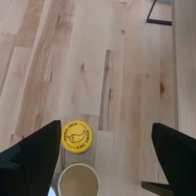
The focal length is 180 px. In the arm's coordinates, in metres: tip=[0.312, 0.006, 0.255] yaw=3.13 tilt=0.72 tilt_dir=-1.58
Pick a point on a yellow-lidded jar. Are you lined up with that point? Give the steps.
Yellow-lidded jar: pixel (77, 136)
Going straight down, the gripper lands at: (96, 154)
Gap right in the image ≈ -0.031 m
Gap up in the image ≈ 0.020 m
Image right, in the arm's axes = (cos(yaw), sin(yaw)) = (cos(3.13), sin(3.13)) = (-1.000, 0.012)
Image up, in the arm's axes = (-sin(yaw), cos(yaw)) = (-0.012, -1.000)
Move = gap right × image right + gap up × image up = -0.031 × (-1.000, 0.012) + 0.020 × (-0.012, -1.000) = (0.031, -0.020) m
New position = tip + move = (0.312, 0.006) + (0.031, -0.020) = (0.343, -0.014) m
Distance to move = √(0.031² + (-0.020)²) = 0.037 m
Lined up (within 0.02 m)? 0.037 ≥ 0.02, so no
